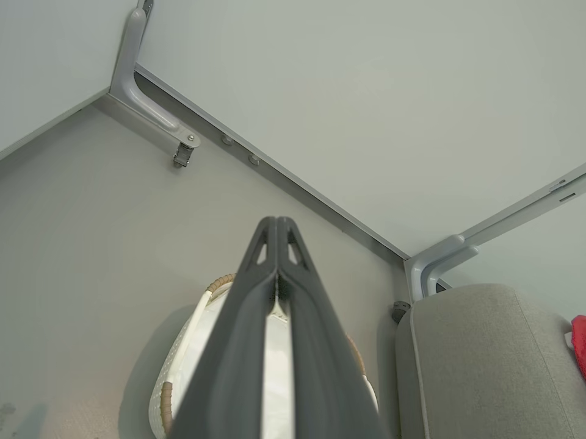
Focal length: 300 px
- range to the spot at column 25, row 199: 44 cm.
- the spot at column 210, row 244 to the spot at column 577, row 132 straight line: 80 cm.
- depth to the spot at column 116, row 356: 42 cm.
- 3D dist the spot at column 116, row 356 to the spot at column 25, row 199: 29 cm.
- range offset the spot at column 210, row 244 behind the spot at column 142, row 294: 13 cm.
